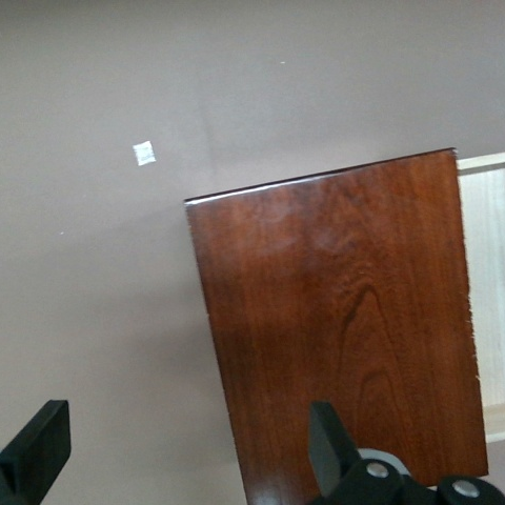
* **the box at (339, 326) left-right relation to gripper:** right
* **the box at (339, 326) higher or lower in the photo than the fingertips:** higher
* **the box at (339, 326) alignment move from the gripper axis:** right 13.0 centimetres and down 2.6 centimetres
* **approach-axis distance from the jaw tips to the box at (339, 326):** 23.0 centimetres
